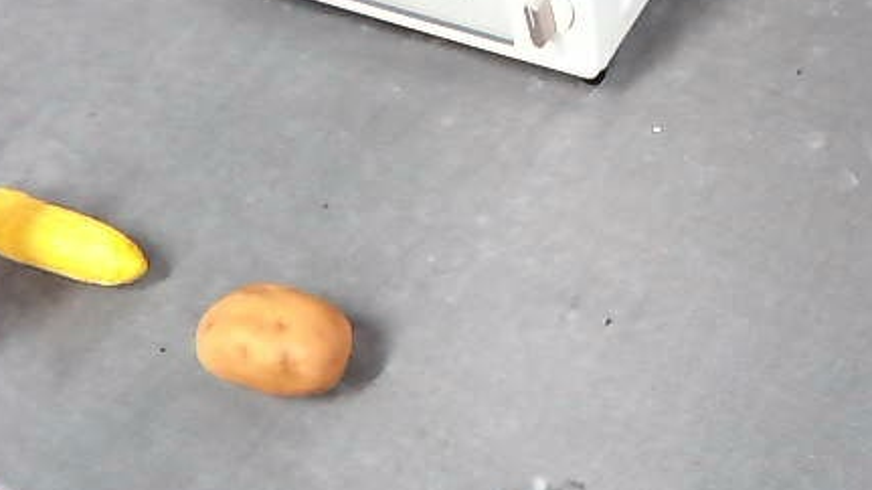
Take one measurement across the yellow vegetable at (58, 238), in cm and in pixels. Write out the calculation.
Real size ≈ 4.1 cm
Endpoints: (47, 270), (69, 209)
Apparent size = √((69 - 47)² + (270 - 209)²) = 65 px
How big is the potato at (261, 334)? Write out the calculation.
Real size ≈ 8.6 cm
Endpoints: (203, 317), (346, 360)
Apparent size = √((346 - 203)² + (360 - 317)²) = 149 px
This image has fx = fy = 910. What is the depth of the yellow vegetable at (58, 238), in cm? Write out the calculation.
Depth = focal length · real size / apparent size = 910 · 4.1 / 65 = 57.4 cm
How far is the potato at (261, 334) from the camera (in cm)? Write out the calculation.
Depth = focal length · real size / apparent size = 910 · 8.6 / 149 = 52.5 cm
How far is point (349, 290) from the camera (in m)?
0.580
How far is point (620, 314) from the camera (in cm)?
55.0
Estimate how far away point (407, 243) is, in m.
0.594
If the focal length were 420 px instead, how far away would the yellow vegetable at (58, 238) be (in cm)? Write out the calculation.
Depth = focal length · real size / apparent size = 420 · 4.1 / 65 = 26.5 cm
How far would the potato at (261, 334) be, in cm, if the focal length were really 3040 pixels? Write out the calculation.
Depth = focal length · real size / apparent size = 3040 · 8.6 / 149 = 175.5 cm
